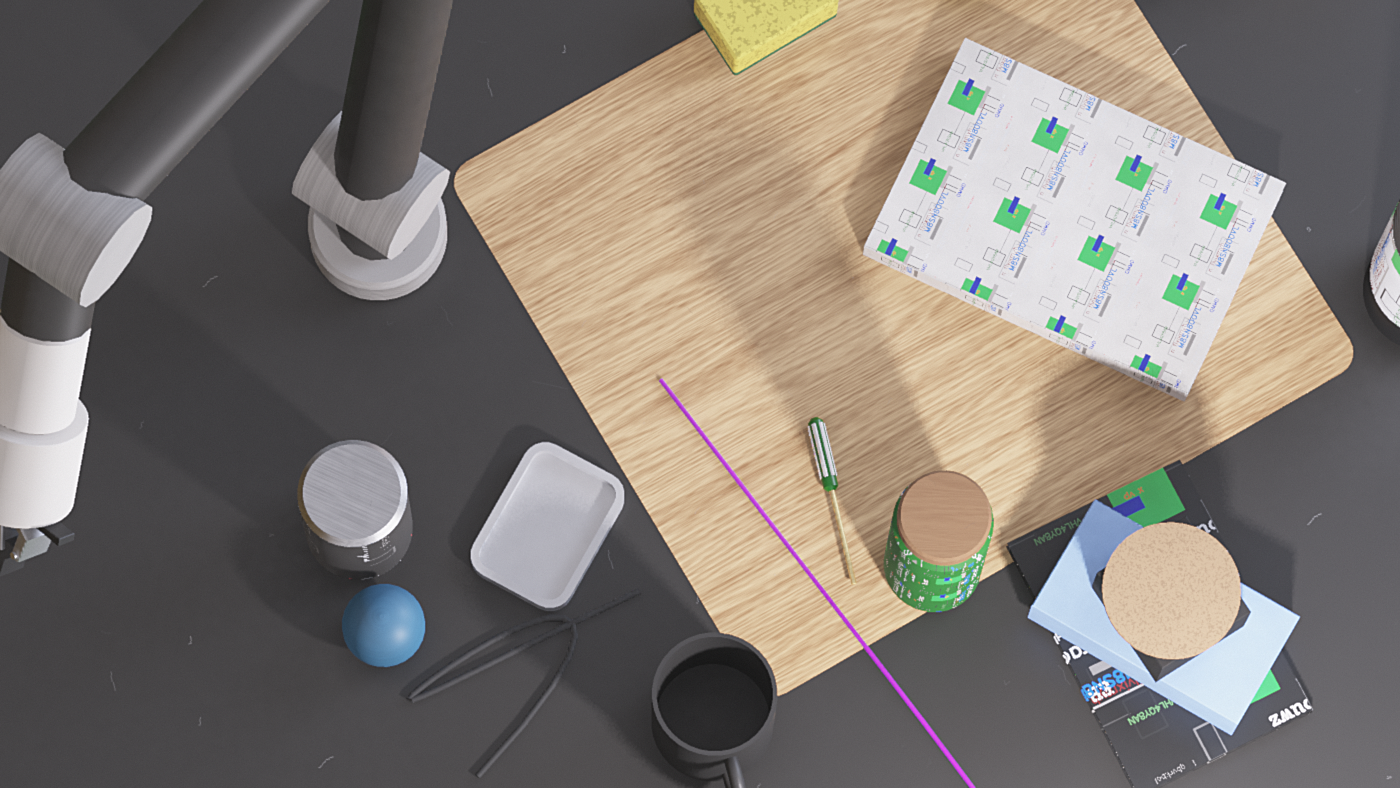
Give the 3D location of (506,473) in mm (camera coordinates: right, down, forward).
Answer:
(-134, 55, 3879)

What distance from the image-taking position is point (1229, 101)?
395.4cm

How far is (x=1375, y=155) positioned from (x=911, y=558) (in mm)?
486

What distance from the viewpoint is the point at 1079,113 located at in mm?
3926

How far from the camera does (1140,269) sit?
12.791ft

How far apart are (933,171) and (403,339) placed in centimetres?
38.9

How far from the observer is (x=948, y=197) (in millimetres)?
3910

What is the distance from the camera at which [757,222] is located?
3.926 meters

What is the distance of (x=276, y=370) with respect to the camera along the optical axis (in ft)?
12.779

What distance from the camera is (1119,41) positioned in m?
3.963

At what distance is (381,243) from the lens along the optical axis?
377.0 cm

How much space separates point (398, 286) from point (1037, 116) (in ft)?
1.523

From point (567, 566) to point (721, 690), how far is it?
0.451 feet

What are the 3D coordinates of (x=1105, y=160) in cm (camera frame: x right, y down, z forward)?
(28.4, -16.4, 391.8)

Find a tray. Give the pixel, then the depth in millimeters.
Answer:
(547, 526), 3867 millimeters

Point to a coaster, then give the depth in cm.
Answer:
(1171, 590), 375.8 cm
